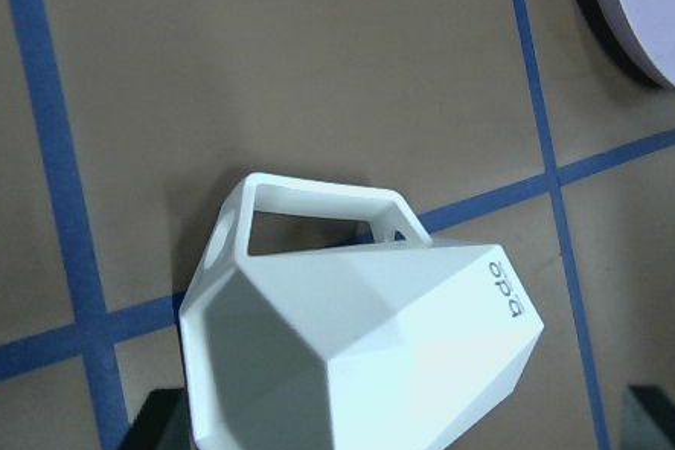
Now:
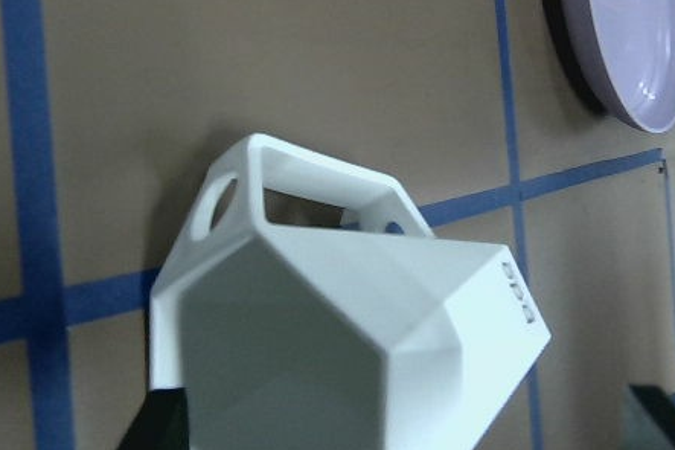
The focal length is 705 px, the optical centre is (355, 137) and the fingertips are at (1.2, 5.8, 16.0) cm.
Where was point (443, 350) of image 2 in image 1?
[392, 354]
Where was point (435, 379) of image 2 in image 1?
[383, 379]
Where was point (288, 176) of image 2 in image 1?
[291, 203]
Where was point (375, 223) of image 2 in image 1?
[384, 232]
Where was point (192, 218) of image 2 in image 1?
[207, 249]
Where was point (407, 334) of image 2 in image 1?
[352, 344]
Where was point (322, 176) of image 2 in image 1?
[323, 199]
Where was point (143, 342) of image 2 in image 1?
[179, 352]
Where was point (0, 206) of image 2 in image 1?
[50, 257]
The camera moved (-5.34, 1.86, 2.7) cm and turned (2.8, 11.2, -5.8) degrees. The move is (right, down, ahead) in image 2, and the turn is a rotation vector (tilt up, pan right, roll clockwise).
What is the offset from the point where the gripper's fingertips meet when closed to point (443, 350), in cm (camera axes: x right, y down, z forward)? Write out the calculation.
Match in image 1: (392, 354)
Lens distortion: small
Corrected for the turn = (392, 354) rotated by (-2.8, -11.2, 5.8) degrees = (228, 391)
Parallax in x = 228 - 443 = -215 px
Pixels from centre = 228 - 355 = -127 px
Depth = (focal length · move right - pixels from centre · move ahead) / parallax = (705 · (-5.34) - (-127) · 2.7) / (-215) = (-3764.7 - (-342.9)) / (-215) = -3421.8 / (-215) = 15.9 cm
Right of the camera = (x - centre x) · depth / focal length = (443 - 355) · 15.9 / 705 = 2.0 cm
Down from the camera = (y - centre y) · depth / focal length = (350 - 137) · 15.9 / 705 = 4.8 cm
Offset = (right, down, depth) - fingertips = (2.0, 4.8, 15.9) - (1.2, 5.8, 16.0) = (0.8, -1.0, -0.1) cm
If I closed now, would that point be between the fingertips? maybe
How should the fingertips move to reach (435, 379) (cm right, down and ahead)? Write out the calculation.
Match in image 1: (383, 379)
Lens distortion: small
Corrected for the turn = (383, 379) rotated by (-2.8, -11.2, 5.8) degrees = (216, 417)
Parallax in x = 216 - 435 = -219 px
Pixels from centre = 216 - 355 = -139 px
Depth = (focal length · move right - pixels from centre · move ahead) / parallax = (705 · (-5.34) - (-139) · 2.7) / (-219) = (-3764.7 - (-375.3)) / (-219) = -3389.4 / (-219) = 15.5 cm
Right of the camera = (x - centre x) · depth / focal length = (435 - 355) · 15.5 / 705 = 1.8 cm
Down from the camera = (y - centre y) · depth / focal length = (379 - 137) · 15.5 / 705 = 5.3 cm
Offset = (right, down, depth) - fingertips = (1.8, 5.3, 15.5) - (1.2, 5.8, 16.0) = (0.6, -0.5, -0.5) cm
If I closed now, would that point be between the fingertips? yes
